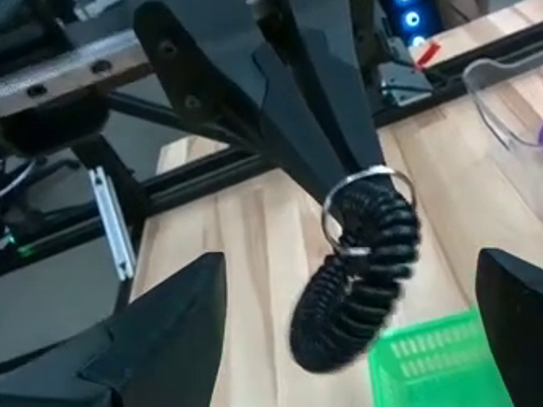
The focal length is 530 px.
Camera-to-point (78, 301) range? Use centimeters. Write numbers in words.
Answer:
Two hundred nineteen centimetres.
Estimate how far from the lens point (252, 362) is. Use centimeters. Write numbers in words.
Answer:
Fifty-one centimetres.
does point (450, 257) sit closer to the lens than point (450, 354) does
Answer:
No.
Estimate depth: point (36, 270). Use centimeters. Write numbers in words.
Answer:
Two hundred fifty-one centimetres.
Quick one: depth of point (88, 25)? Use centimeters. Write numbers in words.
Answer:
Sixteen centimetres.
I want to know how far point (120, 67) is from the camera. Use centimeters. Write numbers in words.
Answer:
Sixteen centimetres.
